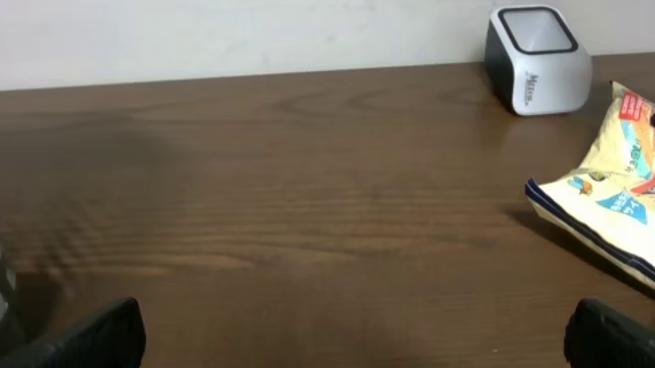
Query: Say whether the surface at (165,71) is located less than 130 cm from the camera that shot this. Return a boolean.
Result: true
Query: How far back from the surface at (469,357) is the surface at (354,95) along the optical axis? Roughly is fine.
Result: about 27 cm
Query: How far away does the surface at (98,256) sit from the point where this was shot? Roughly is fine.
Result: about 33 cm
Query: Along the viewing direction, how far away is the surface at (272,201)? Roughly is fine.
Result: about 37 cm
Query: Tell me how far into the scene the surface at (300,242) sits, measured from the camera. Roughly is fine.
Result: about 33 cm
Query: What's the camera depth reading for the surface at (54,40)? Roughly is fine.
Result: about 55 cm
